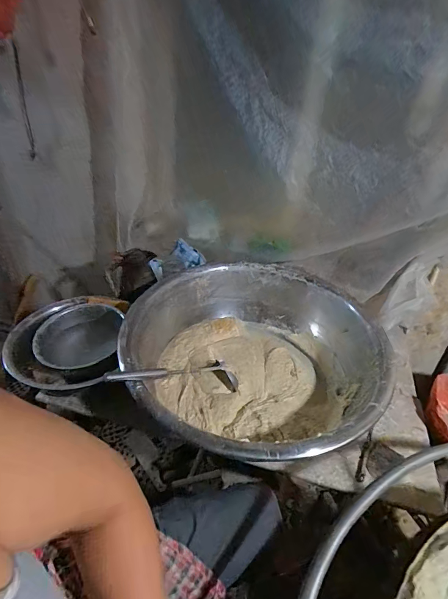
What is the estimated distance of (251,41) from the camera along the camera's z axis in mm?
694

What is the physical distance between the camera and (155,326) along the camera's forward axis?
0.89 metres

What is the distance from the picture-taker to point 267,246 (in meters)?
1.09

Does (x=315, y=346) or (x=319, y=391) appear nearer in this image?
(x=319, y=391)

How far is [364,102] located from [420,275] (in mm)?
466

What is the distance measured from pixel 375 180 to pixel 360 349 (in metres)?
0.43

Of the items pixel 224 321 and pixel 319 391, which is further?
pixel 224 321

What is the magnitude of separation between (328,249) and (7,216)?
3.769 feet

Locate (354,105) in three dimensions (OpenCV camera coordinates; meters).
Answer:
(0.309, -0.459, 0.816)

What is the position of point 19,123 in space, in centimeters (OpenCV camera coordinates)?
(-60.2, -51.6, 101.5)

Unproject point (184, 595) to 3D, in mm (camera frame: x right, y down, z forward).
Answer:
(-58, 431, 501)

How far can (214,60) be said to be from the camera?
0.69 meters

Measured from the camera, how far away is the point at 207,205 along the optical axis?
1.07m

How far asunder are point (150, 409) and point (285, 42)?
79.6 cm

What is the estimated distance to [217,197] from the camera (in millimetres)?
1046

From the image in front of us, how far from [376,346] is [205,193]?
639 mm

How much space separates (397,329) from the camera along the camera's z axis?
1.03 metres

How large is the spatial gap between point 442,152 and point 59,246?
4.159ft

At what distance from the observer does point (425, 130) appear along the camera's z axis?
0.80 m

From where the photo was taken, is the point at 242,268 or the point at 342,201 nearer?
the point at 342,201

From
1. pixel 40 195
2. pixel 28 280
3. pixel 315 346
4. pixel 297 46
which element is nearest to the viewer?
pixel 297 46

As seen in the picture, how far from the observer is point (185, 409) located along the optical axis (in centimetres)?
77.8

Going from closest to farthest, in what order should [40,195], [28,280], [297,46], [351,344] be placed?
[297,46], [351,344], [40,195], [28,280]
